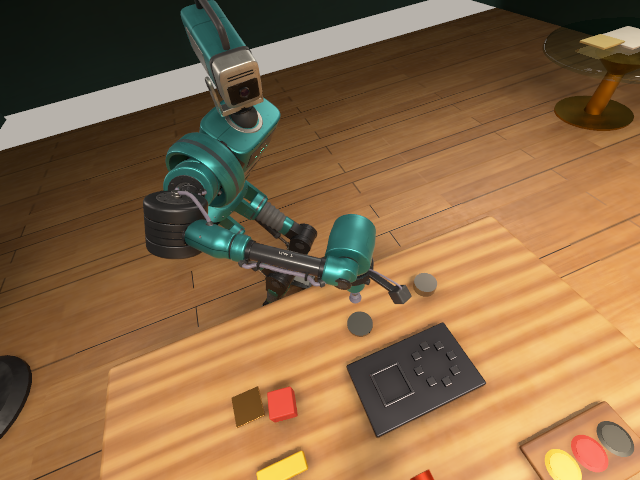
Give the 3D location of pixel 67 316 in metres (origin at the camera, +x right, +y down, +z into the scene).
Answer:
(-1.453, 0.440, 1.722)

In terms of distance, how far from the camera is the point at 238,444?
1.927ft

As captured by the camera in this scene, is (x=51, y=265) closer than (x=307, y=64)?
Yes

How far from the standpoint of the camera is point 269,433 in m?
0.593

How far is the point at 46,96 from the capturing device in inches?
146.91

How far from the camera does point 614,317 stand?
135.3 cm

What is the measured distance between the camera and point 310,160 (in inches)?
93.54

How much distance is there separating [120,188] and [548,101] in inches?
142.09

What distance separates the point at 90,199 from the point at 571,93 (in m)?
4.069

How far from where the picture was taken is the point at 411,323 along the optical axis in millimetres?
697

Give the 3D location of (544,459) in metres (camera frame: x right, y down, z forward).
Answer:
(0.382, 0.373, 0.509)

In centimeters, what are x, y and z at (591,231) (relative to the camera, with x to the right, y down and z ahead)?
(149.8, -4.7, 165.1)

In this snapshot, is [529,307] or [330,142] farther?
[330,142]

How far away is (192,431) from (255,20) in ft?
15.535

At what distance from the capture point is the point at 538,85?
2660mm

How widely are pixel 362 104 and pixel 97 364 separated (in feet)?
9.117

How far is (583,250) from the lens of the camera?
158.4 cm

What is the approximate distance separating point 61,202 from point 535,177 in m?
3.545

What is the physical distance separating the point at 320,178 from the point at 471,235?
151.7 cm

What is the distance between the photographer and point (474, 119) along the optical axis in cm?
245.4

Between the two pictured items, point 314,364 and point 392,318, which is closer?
point 314,364

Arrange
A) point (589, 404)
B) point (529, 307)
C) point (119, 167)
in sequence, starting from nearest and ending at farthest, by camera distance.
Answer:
point (589, 404) → point (529, 307) → point (119, 167)

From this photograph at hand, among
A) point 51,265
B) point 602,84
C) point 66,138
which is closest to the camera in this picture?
point 51,265
